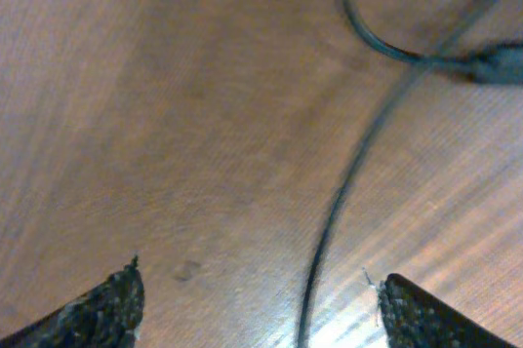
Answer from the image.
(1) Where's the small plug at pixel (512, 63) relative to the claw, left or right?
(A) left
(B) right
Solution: (B) right
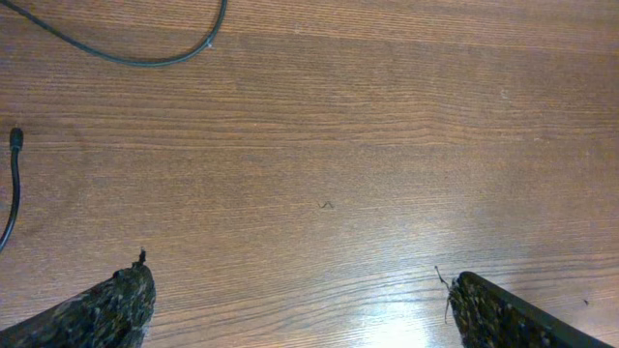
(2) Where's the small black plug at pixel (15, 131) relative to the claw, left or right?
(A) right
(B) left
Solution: (B) left
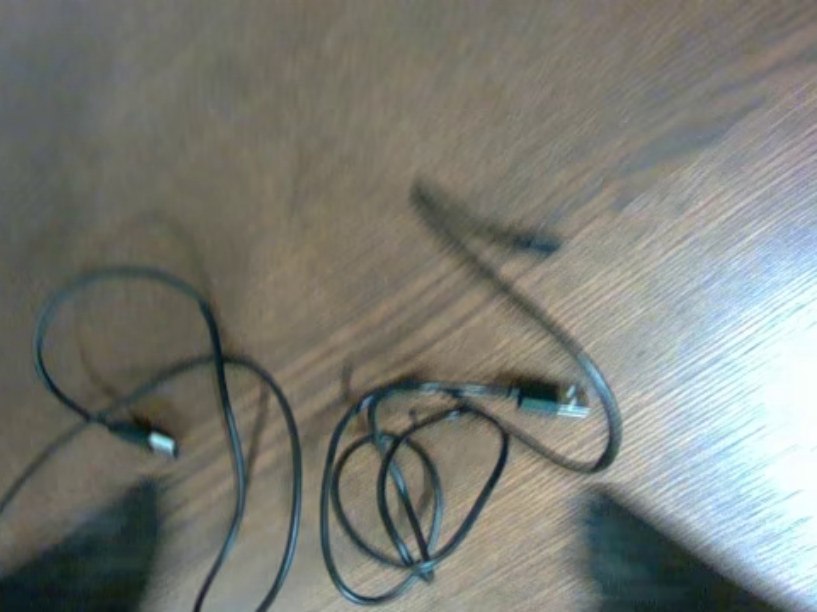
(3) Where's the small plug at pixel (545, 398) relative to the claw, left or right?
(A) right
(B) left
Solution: (A) right
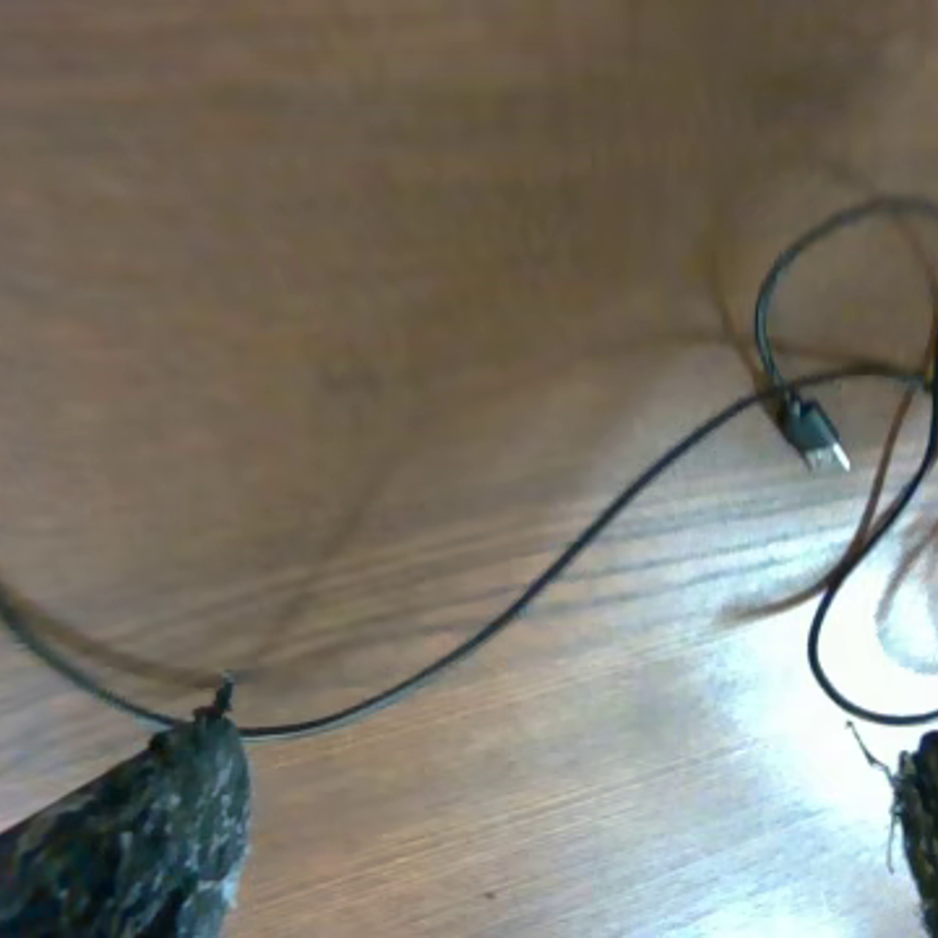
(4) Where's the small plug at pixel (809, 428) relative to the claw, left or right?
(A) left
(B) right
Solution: (B) right
